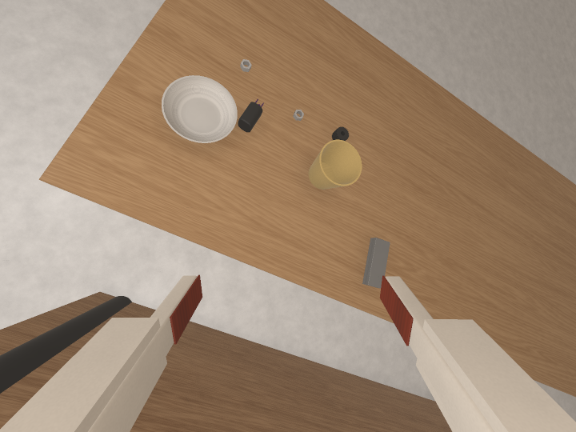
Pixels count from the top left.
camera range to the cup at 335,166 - 52.7 centimeters
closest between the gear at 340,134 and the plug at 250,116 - the plug
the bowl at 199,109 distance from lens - 46.6 centimeters
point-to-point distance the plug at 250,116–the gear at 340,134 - 19.7 centimeters
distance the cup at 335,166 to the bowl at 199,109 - 28.9 centimeters
